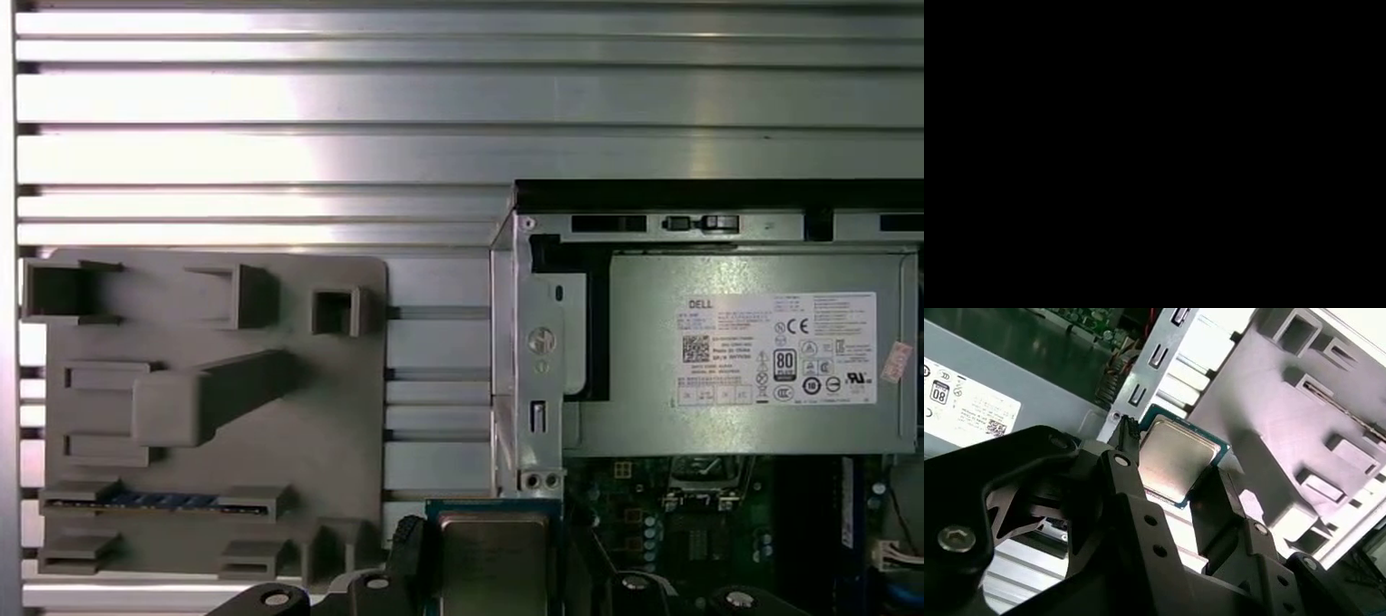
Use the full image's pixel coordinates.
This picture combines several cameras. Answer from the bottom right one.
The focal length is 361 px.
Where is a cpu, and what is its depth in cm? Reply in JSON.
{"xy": [1179, 450], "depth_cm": 14.8}
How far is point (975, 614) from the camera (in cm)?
6.8
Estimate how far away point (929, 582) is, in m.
0.06
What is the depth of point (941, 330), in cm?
18.1
